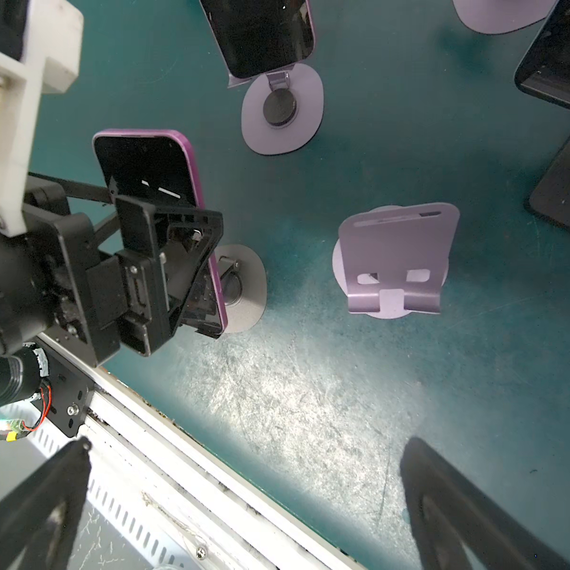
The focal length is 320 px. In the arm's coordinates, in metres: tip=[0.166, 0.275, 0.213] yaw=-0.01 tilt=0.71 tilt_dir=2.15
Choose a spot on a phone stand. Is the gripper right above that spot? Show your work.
Phone stand: at (243, 276)
Where the gripper would land: (344, 361)
Error right in the picture ≈ -0.092 m
Error up in the picture ≈ 0.073 m
Picture right, in the arm's axes = (cos(yaw), sin(yaw)) = (cos(-0.01), sin(-0.01)) = (1.000, -0.010)
Picture up, in the arm's axes = (-sin(yaw), cos(yaw)) = (0.010, 1.000)
Move = error right · picture right + error up · picture up = -0.092 · (1.000, -0.010) + 0.073 · (0.010, 1.000) = (-0.091, 0.074) m
Goal = tip + move = (0.166, 0.275) + (-0.091, 0.074) = (0.075, 0.349) m
Length of the move = √((-0.091)² + 0.074²) = 0.117 m
Lined up (within 0.02 m)? 0.117 ≥ 0.02, so no
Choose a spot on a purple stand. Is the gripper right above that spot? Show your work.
Purple stand: at (269, 139)
Where the gripper would land: (344, 361)
Error right in the picture ≈ -0.063 m
Error up in the picture ≈ 0.197 m
Picture right, in the arm's axes = (cos(yaw), sin(yaw)) = (cos(-0.01), sin(-0.01)) = (1.000, -0.010)
Picture up, in the arm's axes = (-sin(yaw), cos(yaw)) = (0.010, 1.000)
Move = error right · picture right + error up · picture up = -0.063 · (1.000, -0.010) + 0.197 · (0.010, 1.000) = (-0.061, 0.198) m
Goal = tip + move = (0.166, 0.275) + (-0.061, 0.198) = (0.105, 0.473) m
Length of the move = √((-0.061)² + 0.198²) = 0.207 m
Lined up (within 0.02 m)? 0.207 ≥ 0.02, so no
